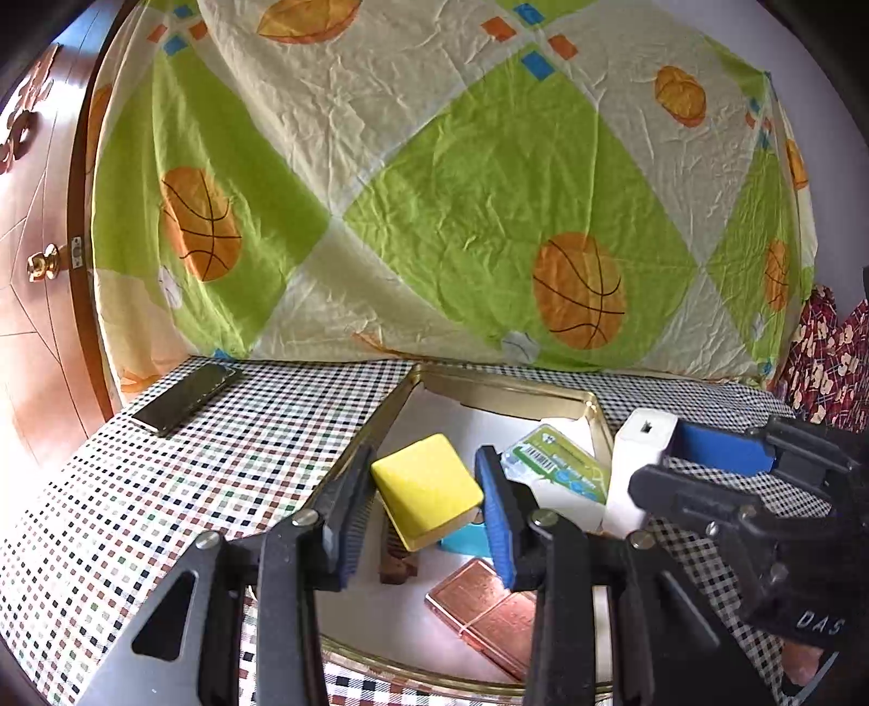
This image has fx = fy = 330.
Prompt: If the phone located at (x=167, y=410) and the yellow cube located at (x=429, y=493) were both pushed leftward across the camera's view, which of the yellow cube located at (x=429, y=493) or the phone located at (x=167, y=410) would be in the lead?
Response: the phone

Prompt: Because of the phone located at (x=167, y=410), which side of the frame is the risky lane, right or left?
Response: left

